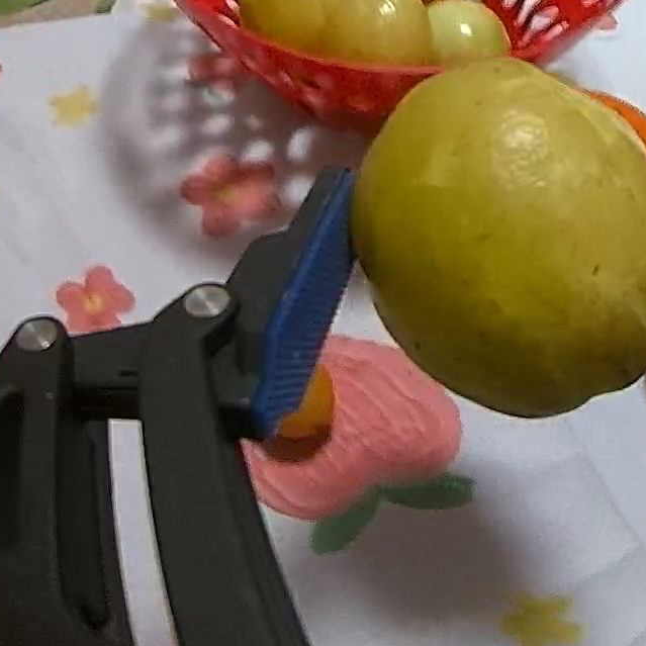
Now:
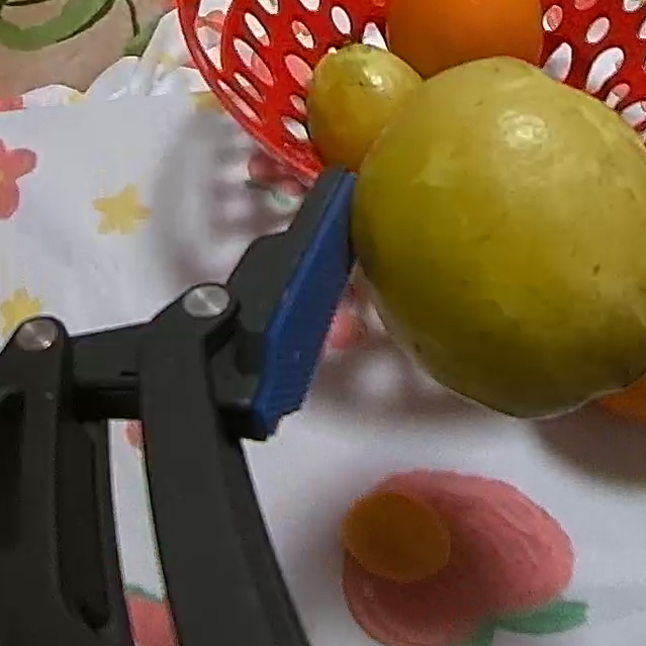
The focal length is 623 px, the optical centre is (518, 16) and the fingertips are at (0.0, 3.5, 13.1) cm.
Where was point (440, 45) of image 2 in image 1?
out of view
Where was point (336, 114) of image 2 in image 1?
[262, 8]
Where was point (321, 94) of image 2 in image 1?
out of view
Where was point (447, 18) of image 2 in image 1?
out of view
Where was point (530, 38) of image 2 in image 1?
out of view
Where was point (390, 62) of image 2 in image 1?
out of view
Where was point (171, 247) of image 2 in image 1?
[116, 135]
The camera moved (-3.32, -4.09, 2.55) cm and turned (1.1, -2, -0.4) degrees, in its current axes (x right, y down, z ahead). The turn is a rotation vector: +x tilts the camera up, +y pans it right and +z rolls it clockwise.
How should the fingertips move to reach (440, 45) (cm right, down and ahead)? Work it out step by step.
In image 1: out of view, so can't triangulate
Estimated depth: about 28.8 cm
Right of the camera = (x - centre x) * depth / focal length = (440 - 518) * 28.8 / 623 = -3.6 cm
Down from the camera = (y - centre y) * depth / focal length = (45 - 16) * 28.8 / 623 = 1.3 cm
From the fingertips = (right, down, depth) - fingertips = (-3.6, 1.3, 28.8) - (0.0, 3.5, 13.1) = (-3.6, -2.2, 15.7) cm
Between the fingers? no
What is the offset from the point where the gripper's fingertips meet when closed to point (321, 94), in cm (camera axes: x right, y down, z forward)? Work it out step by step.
In image 1: out of view, so can't triangulate
Estimated depth: about 25.7 cm
Right of the camera: about -8.4 cm
Down from the camera: about 3.3 cm
From the fingertips = (right, down, depth) - fingertips = (-8.4, 3.3, 25.7) - (0.0, 3.5, 13.1) = (-8.4, -0.2, 12.6) cm
Between the fingers? no
